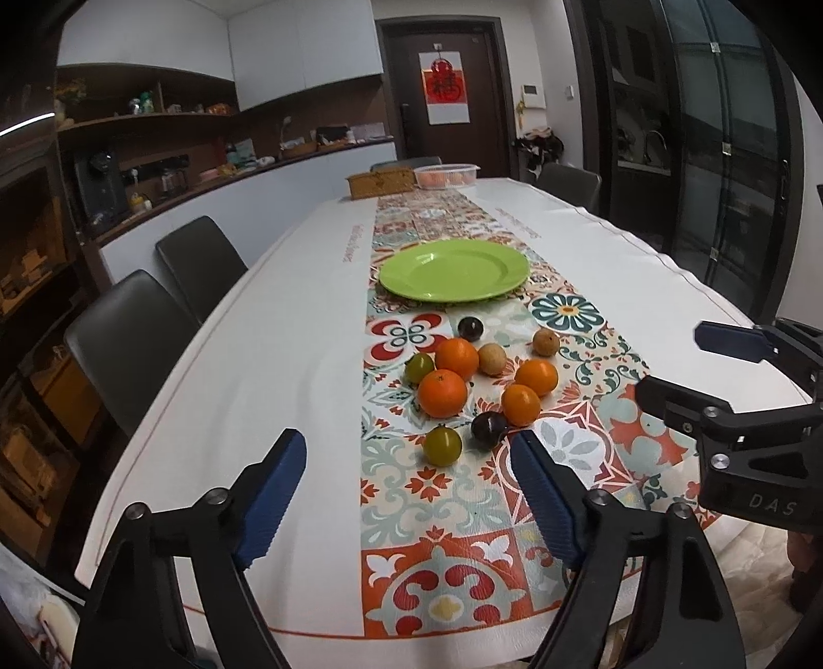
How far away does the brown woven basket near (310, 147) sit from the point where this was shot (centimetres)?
Estimated at 183.6 centimeters.

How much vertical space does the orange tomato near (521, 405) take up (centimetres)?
Its top is 2.6 centimeters up.

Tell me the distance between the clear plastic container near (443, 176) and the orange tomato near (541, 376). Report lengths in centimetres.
Just about 107.8 centimeters.

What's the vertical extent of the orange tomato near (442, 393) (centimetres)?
I'd say 3.2 centimeters.

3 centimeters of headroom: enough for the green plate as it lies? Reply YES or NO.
YES

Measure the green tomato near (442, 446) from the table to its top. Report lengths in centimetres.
Its top is 2.2 centimeters up.

